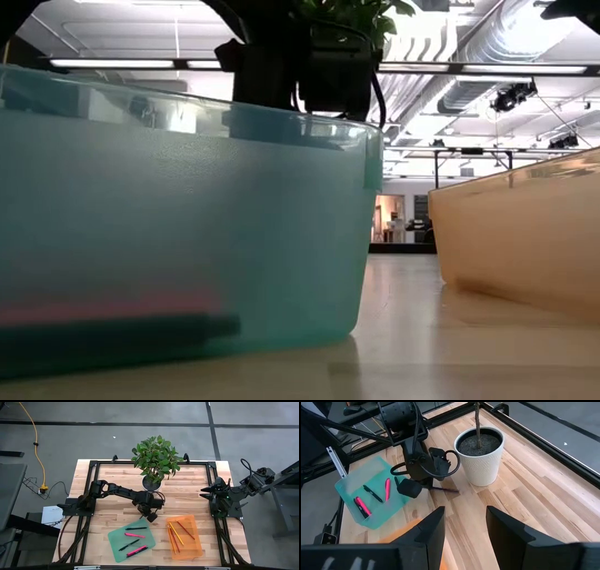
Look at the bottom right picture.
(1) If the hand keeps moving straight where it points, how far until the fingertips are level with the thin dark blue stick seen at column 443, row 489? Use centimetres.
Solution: Approx. 37.3 cm.
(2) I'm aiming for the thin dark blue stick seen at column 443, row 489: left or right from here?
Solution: Going by the photo, left.
